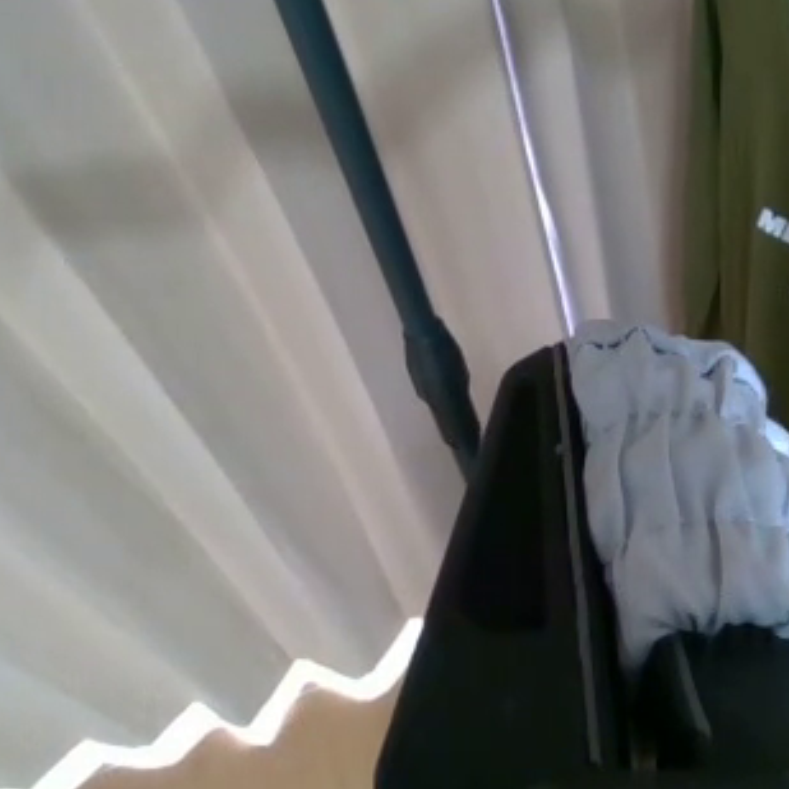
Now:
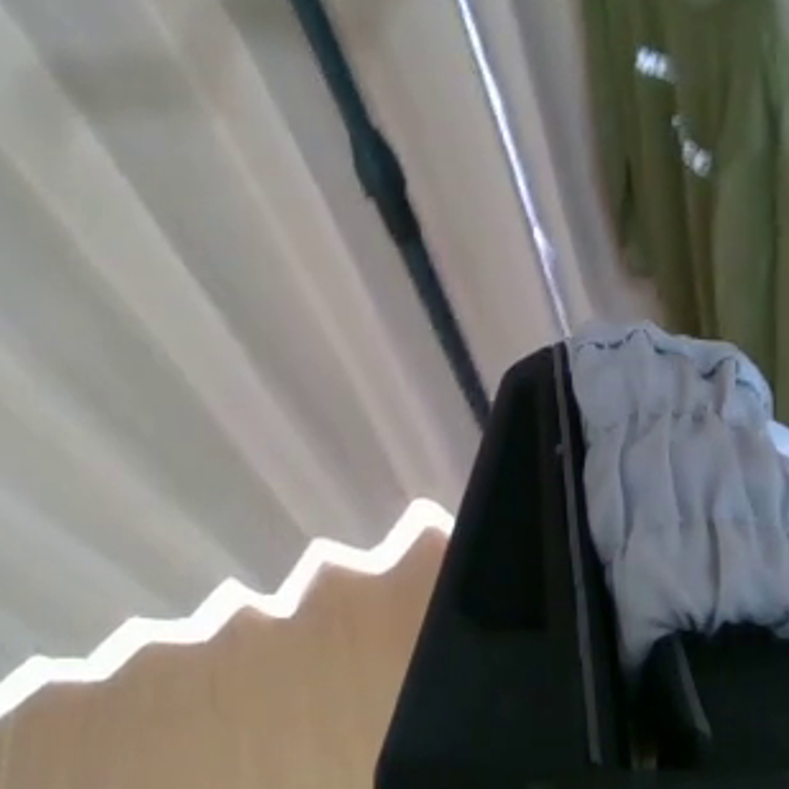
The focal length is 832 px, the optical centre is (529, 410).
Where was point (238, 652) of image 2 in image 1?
[208, 780]
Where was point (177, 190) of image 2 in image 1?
[164, 314]
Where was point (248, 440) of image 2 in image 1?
[232, 570]
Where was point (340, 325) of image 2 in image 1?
[347, 454]
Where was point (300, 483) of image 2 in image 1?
[288, 611]
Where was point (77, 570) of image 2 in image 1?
[25, 701]
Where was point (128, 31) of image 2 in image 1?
[113, 138]
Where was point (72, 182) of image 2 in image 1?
[35, 305]
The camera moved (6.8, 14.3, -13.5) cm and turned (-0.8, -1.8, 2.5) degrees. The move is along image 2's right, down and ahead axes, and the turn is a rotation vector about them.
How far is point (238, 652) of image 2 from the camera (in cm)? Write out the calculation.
In image 1: (208, 780)
Lens distortion: small
With the camera's turn undone = (208, 780) rotated by (0.8, 1.8, -2.5) degrees = (255, 775)
Parallax in y = 775 - 652 = 123 px
Pixels from centre = 775 - 410 = 365 px
Depth = (focal length * move down - pixels from centre * move ahead) / parallax = (832 * 14.3 - 365 * (-13.5)) / 123 = (11897.6 - (-4927.5)) / 123 = 16825.1 / 123 = 136.8 cm
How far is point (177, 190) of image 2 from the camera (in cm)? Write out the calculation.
In image 1: (164, 314)
Lens distortion: small
With the camera's turn undone = (164, 314) rotated by (0.8, 1.8, -2.5) degrees = (190, 319)
Parallax in y = 319 - 190 = 129 px
Pixels from centre = 319 - 410 = -91 px
Depth = (focal length * move down - pixels from centre * move ahead) / parallax = (832 * 14.3 - (-91) * (-13.5)) / 129 = (11897.6 - 1228.5) / 129 = 10669.1 / 129 = 82.7 cm
